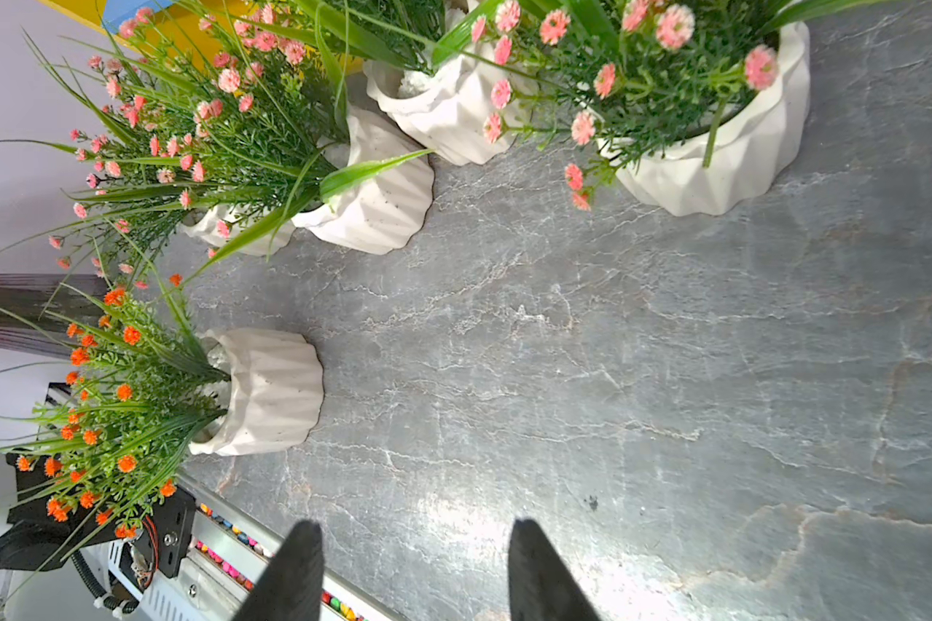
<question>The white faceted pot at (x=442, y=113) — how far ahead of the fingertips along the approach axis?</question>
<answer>Roughly 233 mm</answer>
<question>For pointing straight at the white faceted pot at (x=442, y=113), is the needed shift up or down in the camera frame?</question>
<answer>Up</answer>
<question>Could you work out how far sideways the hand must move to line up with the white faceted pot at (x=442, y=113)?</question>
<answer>16 mm to the right</answer>
